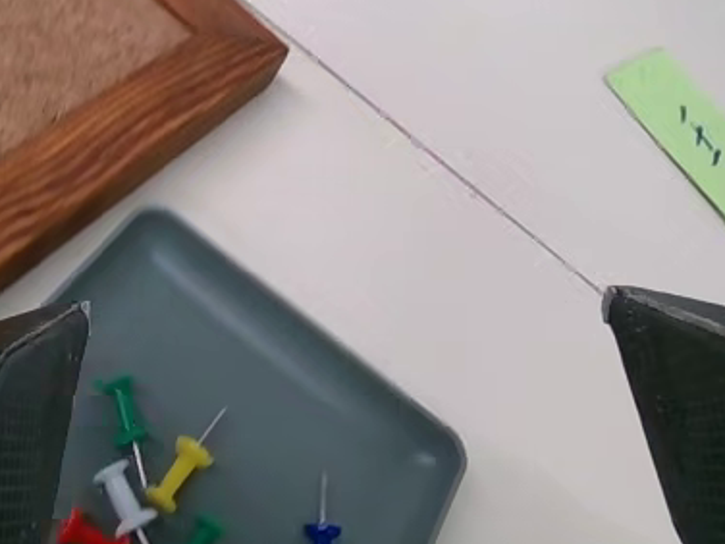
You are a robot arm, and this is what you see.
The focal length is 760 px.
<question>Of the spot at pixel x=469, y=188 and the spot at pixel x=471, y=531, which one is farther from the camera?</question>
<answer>The spot at pixel x=469, y=188</answer>
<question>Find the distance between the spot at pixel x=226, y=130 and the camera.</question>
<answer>19.5 cm</answer>
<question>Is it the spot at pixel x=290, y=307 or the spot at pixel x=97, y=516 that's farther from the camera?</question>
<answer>The spot at pixel x=290, y=307</answer>
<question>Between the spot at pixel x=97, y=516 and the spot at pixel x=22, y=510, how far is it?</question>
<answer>7.6 cm</answer>
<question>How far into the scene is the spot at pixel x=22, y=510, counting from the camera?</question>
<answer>7.4 cm</answer>
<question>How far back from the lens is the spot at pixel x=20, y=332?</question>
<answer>7.8 cm</answer>
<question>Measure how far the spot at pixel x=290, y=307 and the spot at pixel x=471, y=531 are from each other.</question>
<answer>6.8 cm</answer>
